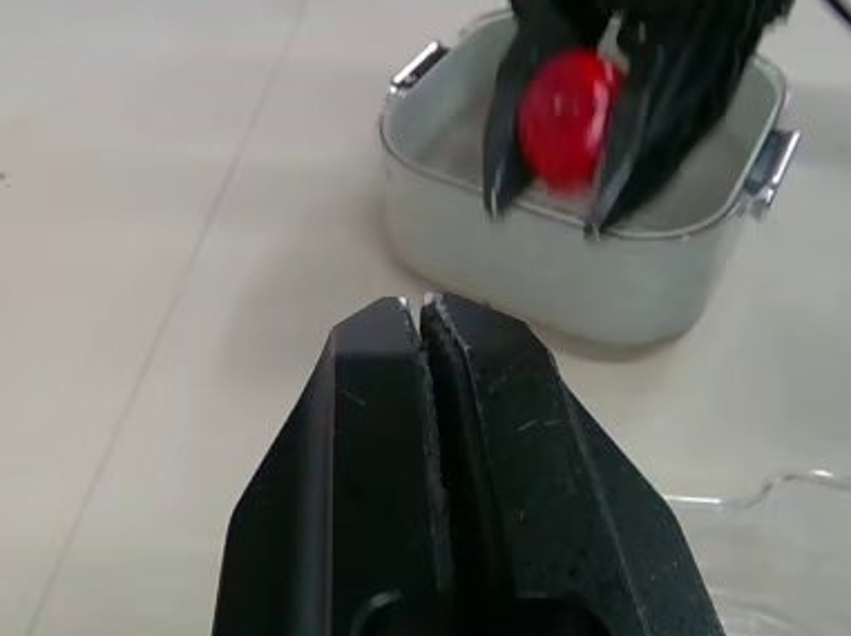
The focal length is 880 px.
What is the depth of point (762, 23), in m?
0.209
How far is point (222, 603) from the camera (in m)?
0.062
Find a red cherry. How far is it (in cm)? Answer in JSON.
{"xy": [563, 114], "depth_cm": 22.8}
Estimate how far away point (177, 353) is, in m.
0.381
